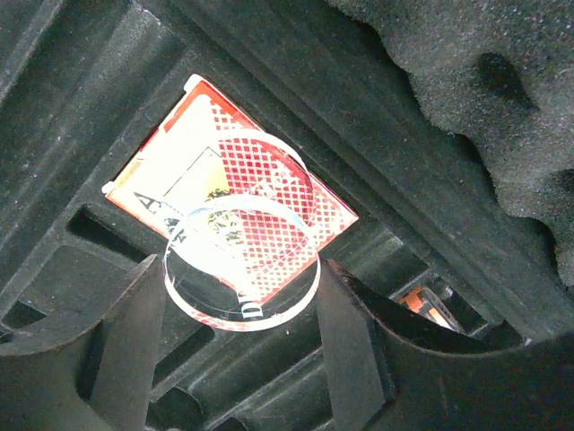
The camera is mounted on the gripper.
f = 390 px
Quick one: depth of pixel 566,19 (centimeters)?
8.6 centimeters.

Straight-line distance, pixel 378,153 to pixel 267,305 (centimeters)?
6.6 centimeters.

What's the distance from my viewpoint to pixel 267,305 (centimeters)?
14.4 centimeters.

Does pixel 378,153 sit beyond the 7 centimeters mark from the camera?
Yes.

